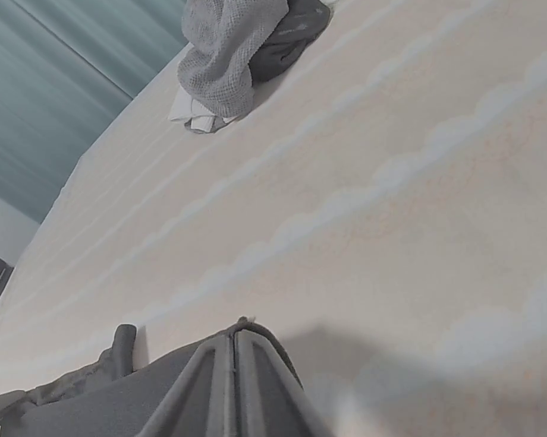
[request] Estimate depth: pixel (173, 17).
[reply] about 119.2 cm
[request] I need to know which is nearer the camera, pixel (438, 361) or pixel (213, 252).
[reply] pixel (438, 361)
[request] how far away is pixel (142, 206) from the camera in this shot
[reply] about 32.3 cm
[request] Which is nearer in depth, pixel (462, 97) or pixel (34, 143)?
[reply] pixel (462, 97)
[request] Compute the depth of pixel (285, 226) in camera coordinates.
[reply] about 16.4 cm
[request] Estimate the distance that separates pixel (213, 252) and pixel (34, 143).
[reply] about 212.6 cm
